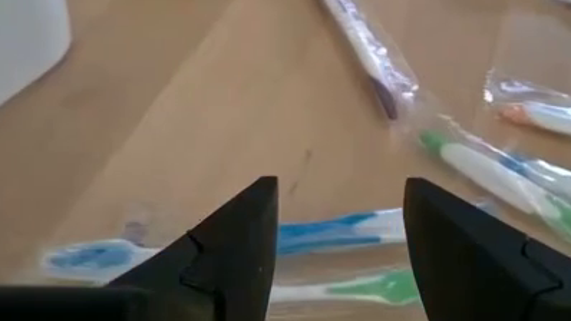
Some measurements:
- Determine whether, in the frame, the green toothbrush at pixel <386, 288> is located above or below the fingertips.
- below
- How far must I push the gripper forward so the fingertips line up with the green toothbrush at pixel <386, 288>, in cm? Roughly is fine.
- roughly 5 centimeters
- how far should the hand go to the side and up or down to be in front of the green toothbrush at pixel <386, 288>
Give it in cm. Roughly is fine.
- right by 2 centimeters, down by 7 centimeters
